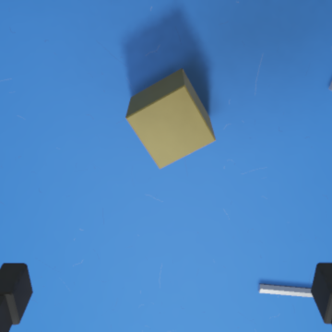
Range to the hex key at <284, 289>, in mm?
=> Approximately 388 mm.
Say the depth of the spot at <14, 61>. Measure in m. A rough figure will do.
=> It's roughly 0.29 m from the lens.
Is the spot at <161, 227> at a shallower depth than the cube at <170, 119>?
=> No
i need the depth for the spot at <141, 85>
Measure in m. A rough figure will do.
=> It's 0.30 m away.
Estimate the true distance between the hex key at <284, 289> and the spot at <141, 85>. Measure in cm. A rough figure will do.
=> 25 cm or so.
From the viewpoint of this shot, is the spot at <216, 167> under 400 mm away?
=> Yes
